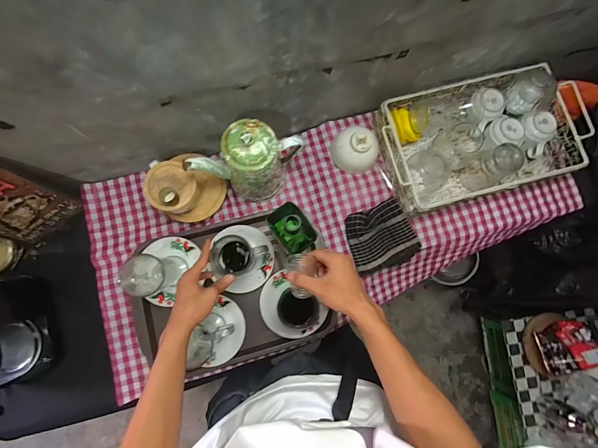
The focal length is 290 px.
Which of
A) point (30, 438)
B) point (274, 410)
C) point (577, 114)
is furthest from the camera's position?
point (30, 438)

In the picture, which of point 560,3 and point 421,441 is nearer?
point 421,441

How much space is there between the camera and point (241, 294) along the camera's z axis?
0.638 m

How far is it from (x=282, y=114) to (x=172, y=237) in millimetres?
361

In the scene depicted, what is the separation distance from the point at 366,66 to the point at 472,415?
1550 millimetres

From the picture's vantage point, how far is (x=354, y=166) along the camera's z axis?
63.9 cm

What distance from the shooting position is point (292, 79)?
49.9 centimetres

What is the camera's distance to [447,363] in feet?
4.372

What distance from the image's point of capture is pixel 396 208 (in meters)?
0.634

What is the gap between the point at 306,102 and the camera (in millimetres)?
582

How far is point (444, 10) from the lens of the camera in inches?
16.96

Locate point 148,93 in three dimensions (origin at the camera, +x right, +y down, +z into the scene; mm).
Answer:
(-227, -198, 436)

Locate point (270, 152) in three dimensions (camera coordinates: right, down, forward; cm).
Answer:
(-5.0, -12.6, 50.6)

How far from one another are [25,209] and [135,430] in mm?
483

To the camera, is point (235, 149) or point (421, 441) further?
point (235, 149)

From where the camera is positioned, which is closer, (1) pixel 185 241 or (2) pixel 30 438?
(1) pixel 185 241

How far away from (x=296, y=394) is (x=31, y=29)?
545mm

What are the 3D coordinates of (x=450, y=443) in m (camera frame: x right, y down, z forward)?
(0.172, 0.251, 0.327)

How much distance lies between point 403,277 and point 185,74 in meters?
0.617

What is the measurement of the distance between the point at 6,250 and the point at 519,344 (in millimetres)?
1448

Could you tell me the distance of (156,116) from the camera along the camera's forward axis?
492mm

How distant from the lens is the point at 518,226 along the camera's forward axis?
0.674 metres

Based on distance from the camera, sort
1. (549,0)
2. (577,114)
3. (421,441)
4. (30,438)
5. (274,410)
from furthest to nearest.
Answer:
(30,438), (577,114), (549,0), (274,410), (421,441)
